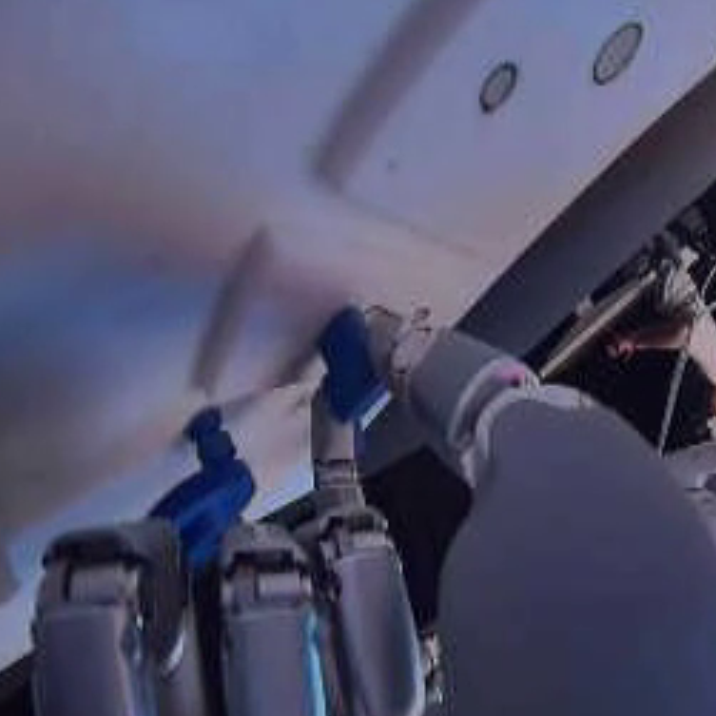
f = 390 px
**Depth to the board at pixel 178,178, please.**
Approx. 72mm.

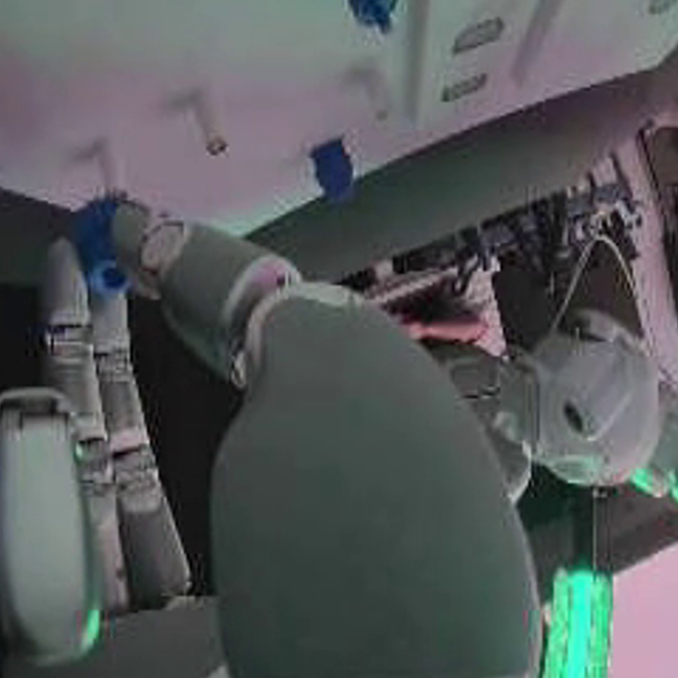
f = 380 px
**Depth to the spot at pixel 224,29, please.**
Approx. 102mm.

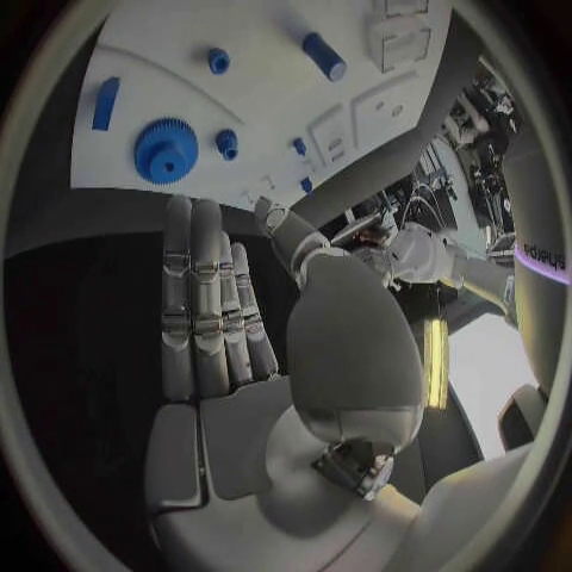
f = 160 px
**Depth to the gear at pixel 167,149, please.**
Approx. 92mm.

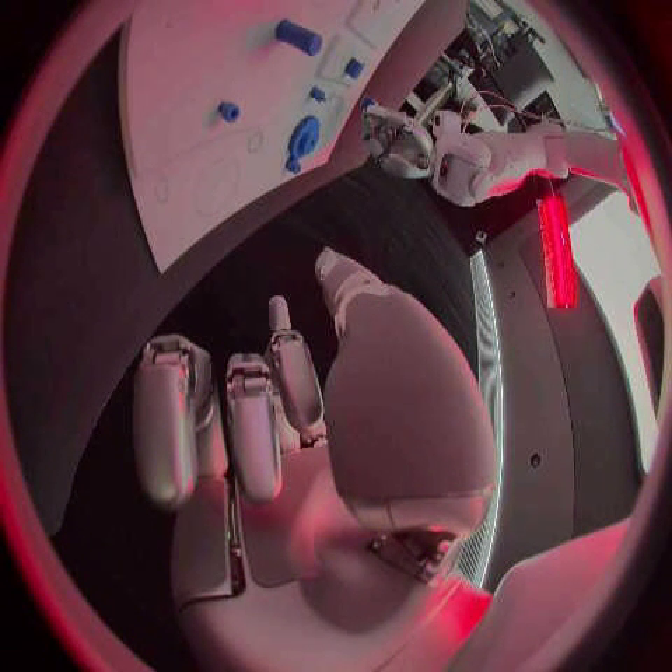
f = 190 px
**Depth to the spot at pixel 259,147, please.**
Approx. 176mm.

